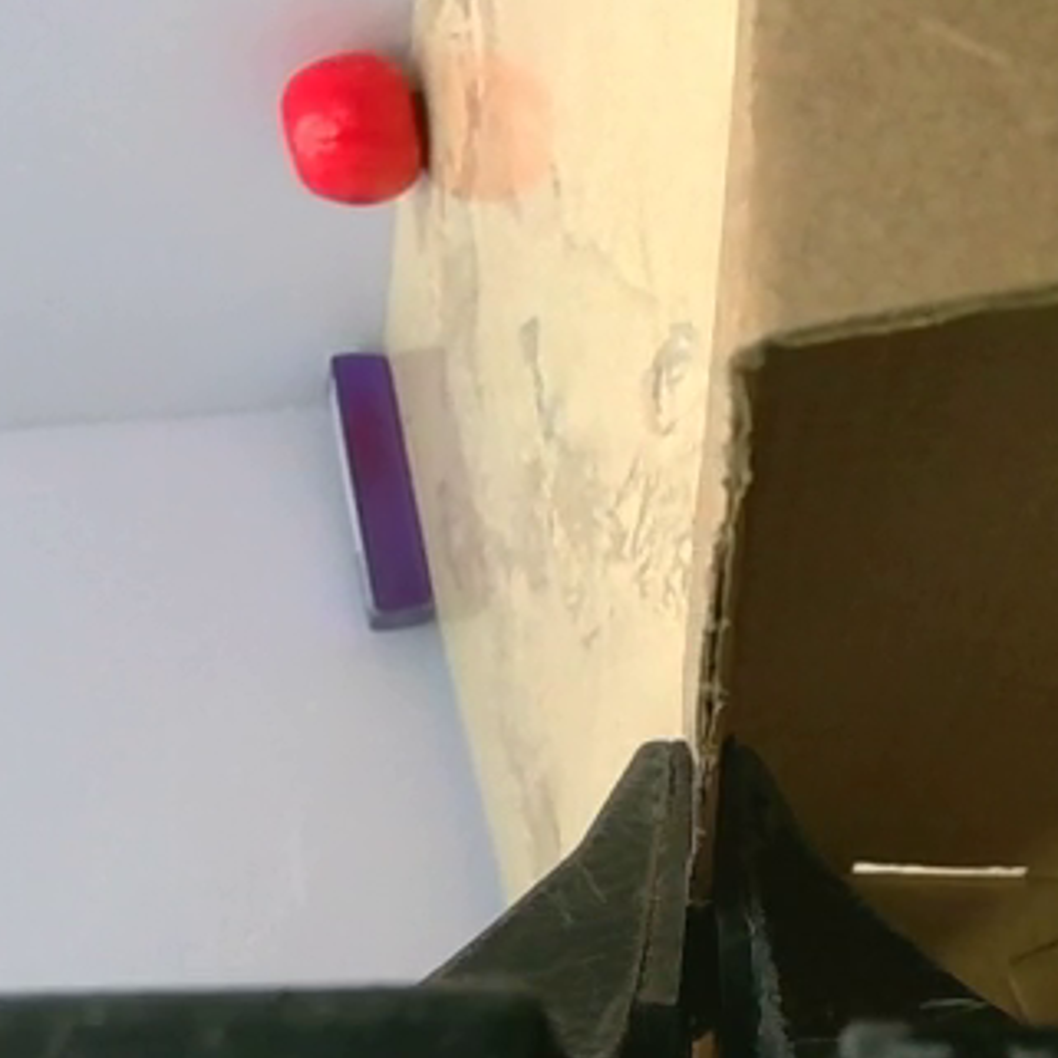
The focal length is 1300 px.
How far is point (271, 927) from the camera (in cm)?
79.7
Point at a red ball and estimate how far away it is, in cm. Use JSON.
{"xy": [351, 123], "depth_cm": 65.9}
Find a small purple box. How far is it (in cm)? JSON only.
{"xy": [367, 403], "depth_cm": 89.6}
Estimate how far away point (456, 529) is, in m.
0.77
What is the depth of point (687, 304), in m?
0.39
